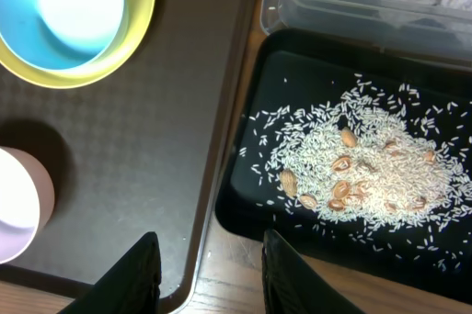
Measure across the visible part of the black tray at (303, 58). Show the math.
Real span ≈ 20.4 cm
Opposite edges: (355, 268), (406, 61)
Apparent span = √((406 − 355)² + (268 − 61)²) = 213 px
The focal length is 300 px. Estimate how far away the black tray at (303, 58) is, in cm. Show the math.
Depth = focal length × real span / apparent span = 300 × 20.4 / 213 = 28.7 cm
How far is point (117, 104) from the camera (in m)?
0.307
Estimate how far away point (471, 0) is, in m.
0.244
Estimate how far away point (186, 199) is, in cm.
31.2
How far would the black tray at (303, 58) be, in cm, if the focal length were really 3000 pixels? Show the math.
Depth = focal length × real span / apparent span = 3000 × 20.4 / 213 = 287.3 cm
